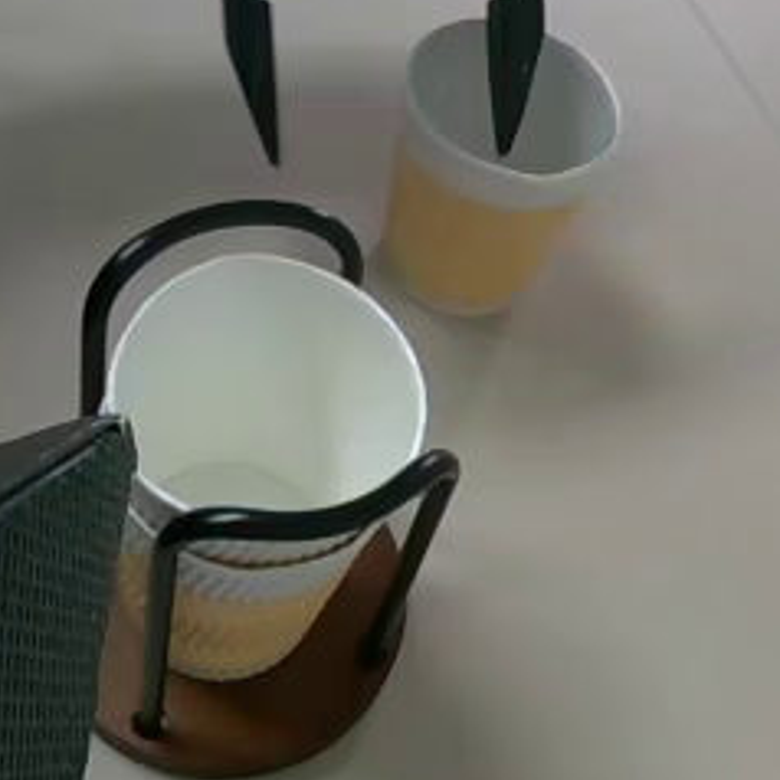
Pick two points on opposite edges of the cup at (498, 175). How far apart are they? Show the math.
Actual size: about 5.9 cm
Edge pixels: (401, 151), (585, 197)
Apparent size = sqrt((585 - 401)^2 + (197 - 151)^2) = 190 px
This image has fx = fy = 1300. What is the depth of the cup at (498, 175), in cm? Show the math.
Distance = focal length * actual size / apparent size = 1300 * 5.9 / 190 = 40.4 cm
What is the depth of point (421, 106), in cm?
40.9
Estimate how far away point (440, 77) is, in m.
0.415
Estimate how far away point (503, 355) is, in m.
0.442
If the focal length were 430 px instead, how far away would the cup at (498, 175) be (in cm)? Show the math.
Distance = focal length * actual size / apparent size = 430 * 5.9 / 190 = 13.4 cm
